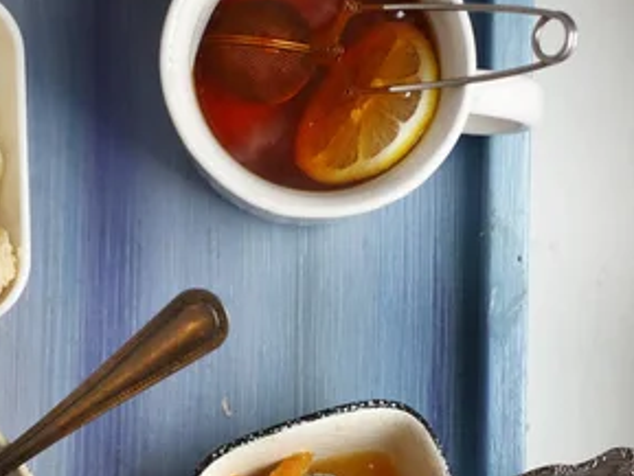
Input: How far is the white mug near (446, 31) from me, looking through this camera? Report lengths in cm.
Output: 72.8cm, roughly.
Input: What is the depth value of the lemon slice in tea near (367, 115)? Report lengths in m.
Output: 0.727m, roughly.
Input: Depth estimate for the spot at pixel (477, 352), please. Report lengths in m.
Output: Roughly 0.773m from the viewpoint.
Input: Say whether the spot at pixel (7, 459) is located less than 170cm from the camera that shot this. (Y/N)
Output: Y
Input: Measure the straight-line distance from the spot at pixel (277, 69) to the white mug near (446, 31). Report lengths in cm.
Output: Straight line: 5.6cm.
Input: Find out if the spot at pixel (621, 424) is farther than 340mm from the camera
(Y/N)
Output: Y
